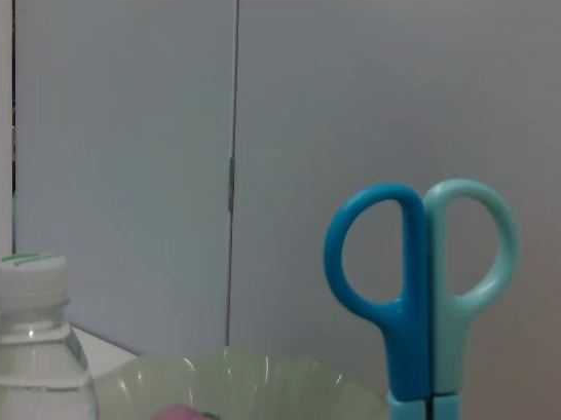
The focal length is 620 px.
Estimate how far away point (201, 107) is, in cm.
56.8
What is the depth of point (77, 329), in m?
0.72
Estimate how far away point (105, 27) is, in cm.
66.7
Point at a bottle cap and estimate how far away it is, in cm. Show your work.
Pixel: (24, 280)
Opposite edges: (28, 254), (28, 308)
Size in pixels = 308 - 254 = 54 px
Real size ~ 2.4 cm
Distance = focal length * real size / size in pixels = 620 * 2.4 / 54 = 27.6 cm
